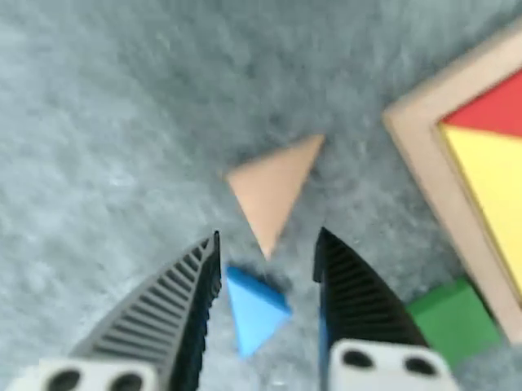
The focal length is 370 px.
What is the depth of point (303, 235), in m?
0.138
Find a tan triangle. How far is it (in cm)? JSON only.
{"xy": [273, 184], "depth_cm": 11.9}
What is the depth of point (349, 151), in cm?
12.4
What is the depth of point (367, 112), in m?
0.119
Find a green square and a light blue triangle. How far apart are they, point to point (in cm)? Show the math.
Green square: pixel (454, 320), depth ≈ 14.7 cm
Light blue triangle: pixel (254, 308), depth ≈ 14.3 cm
Gap in the image plane ≈ 7.9 cm
Depth gap = 14.7 - 14.3 = 0.4 cm
Total distance = √(gap in the image plane² + depth gap²) = √(7.9² + 0.4²) = 7.9 cm
